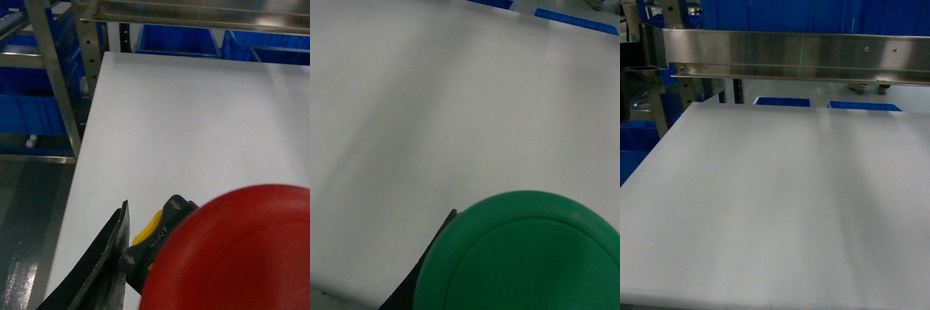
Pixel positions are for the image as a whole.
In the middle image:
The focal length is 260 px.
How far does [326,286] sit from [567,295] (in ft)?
0.63

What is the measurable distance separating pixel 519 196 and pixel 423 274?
34 mm

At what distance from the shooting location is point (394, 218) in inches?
8.82

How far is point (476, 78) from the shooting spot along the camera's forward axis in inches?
13.58

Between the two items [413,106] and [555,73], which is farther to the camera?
[555,73]

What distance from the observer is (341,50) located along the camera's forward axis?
0.36 meters

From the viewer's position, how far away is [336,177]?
0.25 meters

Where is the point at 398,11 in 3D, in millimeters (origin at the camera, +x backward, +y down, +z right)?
(-441, -239, -110)

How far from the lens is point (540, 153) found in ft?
0.90

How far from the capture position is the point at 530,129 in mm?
295

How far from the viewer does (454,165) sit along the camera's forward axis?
26.0 centimetres

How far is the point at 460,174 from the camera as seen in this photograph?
0.25 meters

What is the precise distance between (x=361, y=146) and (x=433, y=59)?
168 mm

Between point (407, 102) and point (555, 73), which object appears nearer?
point (407, 102)

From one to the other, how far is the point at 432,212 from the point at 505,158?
0.09 meters

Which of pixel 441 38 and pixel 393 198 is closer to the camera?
pixel 393 198

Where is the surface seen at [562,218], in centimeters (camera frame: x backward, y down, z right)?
(-7.0, 1.8, 2.7)
